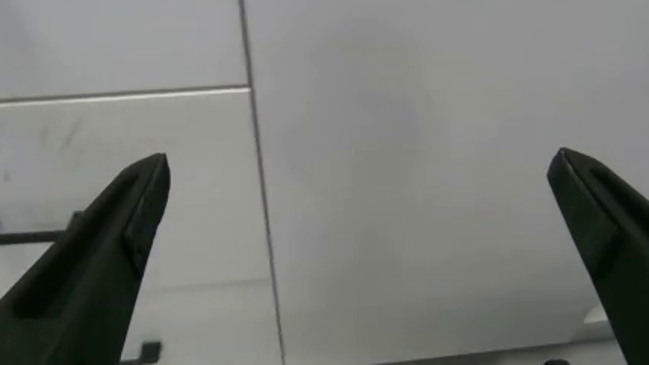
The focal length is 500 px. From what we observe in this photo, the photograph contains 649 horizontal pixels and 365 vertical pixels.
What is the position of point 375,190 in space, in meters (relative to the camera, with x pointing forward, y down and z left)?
(0.412, 0.007, -0.043)

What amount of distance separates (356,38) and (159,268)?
27.6cm

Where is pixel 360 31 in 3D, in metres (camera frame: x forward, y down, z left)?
(0.315, -0.096, -0.023)

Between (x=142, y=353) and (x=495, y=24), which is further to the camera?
(x=142, y=353)

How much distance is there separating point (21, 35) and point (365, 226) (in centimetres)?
29.1

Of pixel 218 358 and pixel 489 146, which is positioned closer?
pixel 489 146

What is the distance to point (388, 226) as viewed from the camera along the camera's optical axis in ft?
1.46

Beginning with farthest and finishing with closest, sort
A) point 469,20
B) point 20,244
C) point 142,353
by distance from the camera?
1. point 142,353
2. point 20,244
3. point 469,20

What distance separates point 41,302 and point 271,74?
260mm

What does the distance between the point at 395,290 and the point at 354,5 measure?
313 mm

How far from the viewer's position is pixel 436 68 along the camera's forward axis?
13.37 inches

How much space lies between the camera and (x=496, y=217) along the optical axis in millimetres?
453

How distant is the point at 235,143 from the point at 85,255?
0.27 m

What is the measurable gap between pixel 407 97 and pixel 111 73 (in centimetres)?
20.0

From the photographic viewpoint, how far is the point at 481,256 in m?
0.49

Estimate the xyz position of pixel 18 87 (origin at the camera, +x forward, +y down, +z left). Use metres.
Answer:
(0.318, -0.061, 0.197)

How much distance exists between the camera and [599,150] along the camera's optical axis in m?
0.41

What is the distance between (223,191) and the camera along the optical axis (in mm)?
395

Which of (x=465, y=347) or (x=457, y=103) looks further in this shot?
(x=465, y=347)

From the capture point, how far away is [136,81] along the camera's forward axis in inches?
12.70

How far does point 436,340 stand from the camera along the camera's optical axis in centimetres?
59.9

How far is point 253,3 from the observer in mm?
296

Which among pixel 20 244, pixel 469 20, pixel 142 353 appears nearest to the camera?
pixel 469 20
